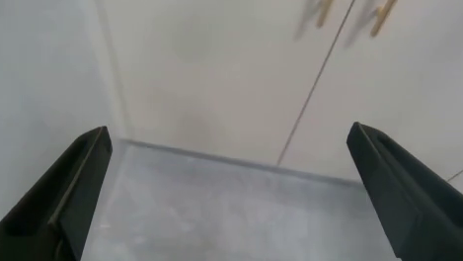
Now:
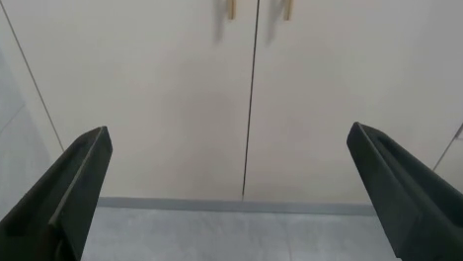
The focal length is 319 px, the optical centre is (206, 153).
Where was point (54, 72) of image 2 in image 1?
[131, 37]
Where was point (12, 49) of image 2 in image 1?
[94, 10]
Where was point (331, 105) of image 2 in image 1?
[386, 106]
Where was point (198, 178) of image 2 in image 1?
[243, 142]
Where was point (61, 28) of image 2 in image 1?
out of view
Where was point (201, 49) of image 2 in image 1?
[280, 41]
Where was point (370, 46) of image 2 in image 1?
[443, 66]
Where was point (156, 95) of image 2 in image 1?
[224, 71]
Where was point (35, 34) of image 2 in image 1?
[120, 0]
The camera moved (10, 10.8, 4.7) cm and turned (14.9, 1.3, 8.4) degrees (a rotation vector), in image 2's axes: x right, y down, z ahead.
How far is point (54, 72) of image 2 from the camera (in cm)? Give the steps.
In image 1: (131, 37)
Lens distortion: small
With the camera's turn undone = (131, 37) rotated by (-14.9, -1.3, -8.4) degrees = (118, 136)
Shift in x = 118 - 54 = 64 px
Pixels from centre = 118 - 206 = -88 px
Depth = (focal length · move right - pixels from centre · move ahead) / shift = (319 · 10 - (-88) · 4.7) / 64 = (3190 - (-413.6)) / 64 = 3603.6 / 64 = 56.3 cm
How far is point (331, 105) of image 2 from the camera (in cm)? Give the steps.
In image 1: (386, 106)
Lens distortion: small
With the camera's turn undone = (386, 106) rotated by (-14.9, -1.3, -8.4) degrees = (372, 165)
Shift in y = 165 - 105 = 60 px
Pixels from centre = 165 - 153 = 12 px
Depth = (focal length · move down - pixels from centre · move ahead) / shift = (319 · 10.8 - 12 · 4.7) / 60 = (3445.2 - 56.4) / 60 = 3388.8 / 60 = 56.5 cm
